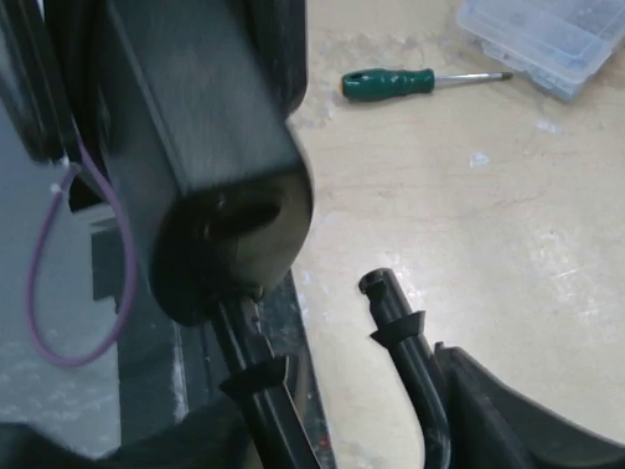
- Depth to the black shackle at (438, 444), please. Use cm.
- Approximately 9.9 cm
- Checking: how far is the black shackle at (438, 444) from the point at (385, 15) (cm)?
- Approximately 53.8 cm
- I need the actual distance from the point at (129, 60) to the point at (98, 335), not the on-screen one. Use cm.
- Approximately 41.8 cm
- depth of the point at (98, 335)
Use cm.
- Approximately 45.0 cm
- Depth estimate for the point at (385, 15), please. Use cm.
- Approximately 56.2 cm
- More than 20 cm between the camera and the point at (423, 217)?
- Yes
